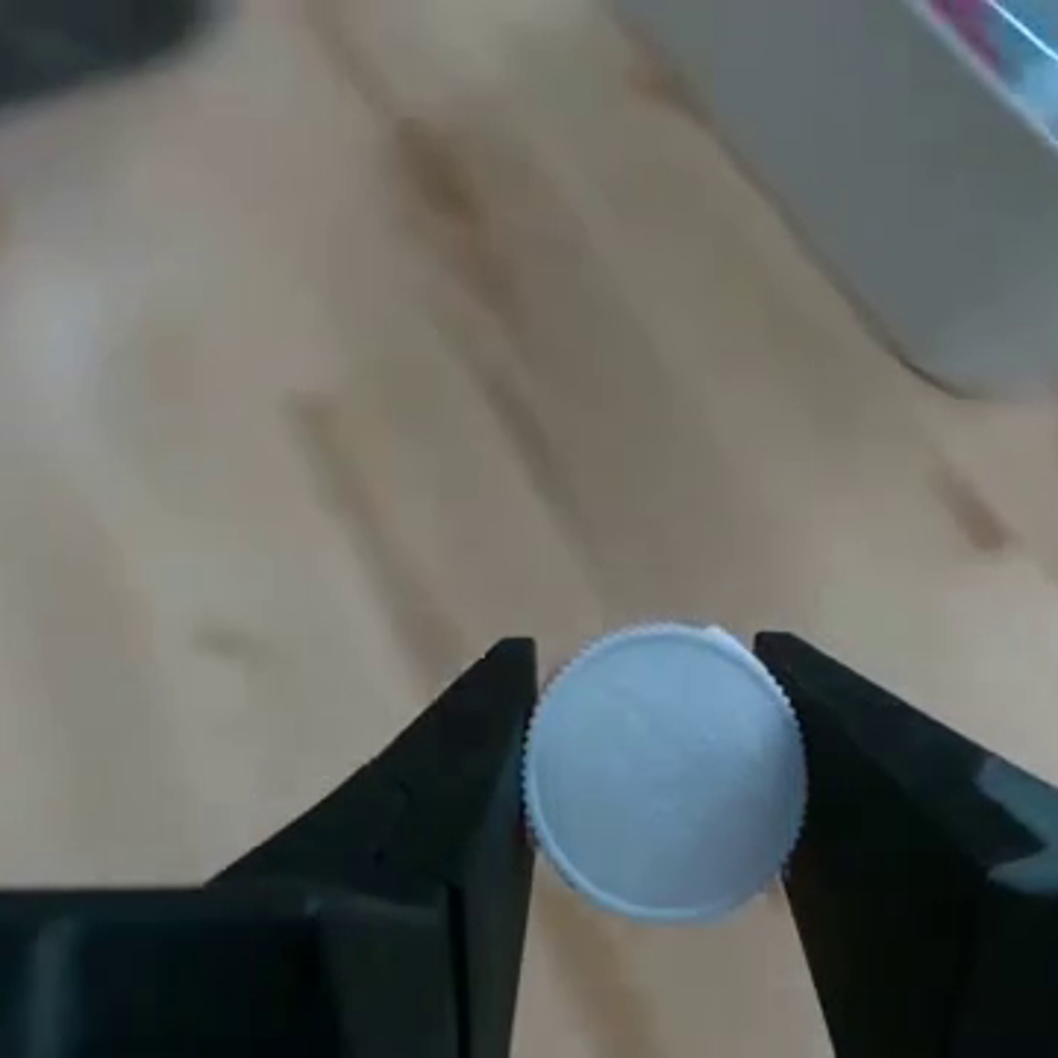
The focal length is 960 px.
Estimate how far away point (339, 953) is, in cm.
3.8
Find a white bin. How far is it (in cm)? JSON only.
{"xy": [1000, 245], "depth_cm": 17.7}
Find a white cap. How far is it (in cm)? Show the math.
Location: (668, 768)
Edges: (664, 627), (664, 921)
Size in pixels = 921 - 627 = 294 px
Physical size ≈ 2.5 cm
Depth = focal length * physical size / size in pixels = 960 * 2.5 / 294 = 8.2 cm
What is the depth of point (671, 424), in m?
0.223
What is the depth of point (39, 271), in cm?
24.3
